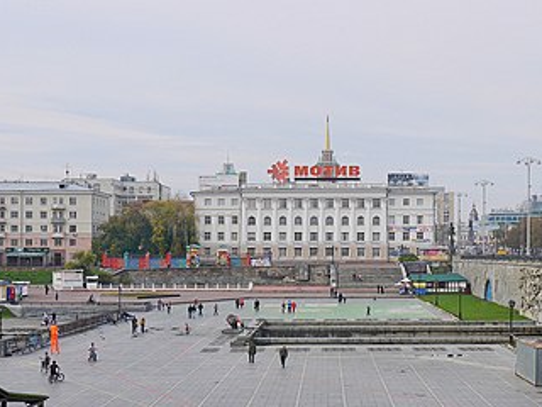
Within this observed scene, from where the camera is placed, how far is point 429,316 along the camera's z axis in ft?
228

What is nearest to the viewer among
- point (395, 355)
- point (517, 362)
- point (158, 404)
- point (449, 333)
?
point (158, 404)

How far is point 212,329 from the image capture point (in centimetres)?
6219

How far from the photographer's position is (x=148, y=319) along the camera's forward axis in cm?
7032

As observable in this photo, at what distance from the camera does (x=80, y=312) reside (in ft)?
242

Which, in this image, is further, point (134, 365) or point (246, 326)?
point (246, 326)

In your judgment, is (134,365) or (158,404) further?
(134,365)

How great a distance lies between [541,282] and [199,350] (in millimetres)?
25196

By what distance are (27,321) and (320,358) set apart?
30717 millimetres

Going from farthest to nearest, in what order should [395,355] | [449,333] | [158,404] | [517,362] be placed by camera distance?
[449,333] → [395,355] → [517,362] → [158,404]

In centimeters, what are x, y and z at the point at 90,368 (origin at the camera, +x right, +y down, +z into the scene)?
(-790, 724, 4322)

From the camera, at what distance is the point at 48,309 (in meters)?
77.0

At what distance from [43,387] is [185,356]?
11100 millimetres

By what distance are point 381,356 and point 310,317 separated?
2154 centimetres

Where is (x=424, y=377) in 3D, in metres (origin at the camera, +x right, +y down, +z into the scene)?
(6.32, 7.17, 39.99)

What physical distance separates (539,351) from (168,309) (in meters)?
44.0

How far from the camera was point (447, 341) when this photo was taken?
175ft

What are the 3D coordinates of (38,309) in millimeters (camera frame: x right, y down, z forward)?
(-18103, 8243, 76910)

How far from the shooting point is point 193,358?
46954 millimetres

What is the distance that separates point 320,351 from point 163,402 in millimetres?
17456

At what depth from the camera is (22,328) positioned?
63380mm

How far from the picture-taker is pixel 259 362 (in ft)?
149
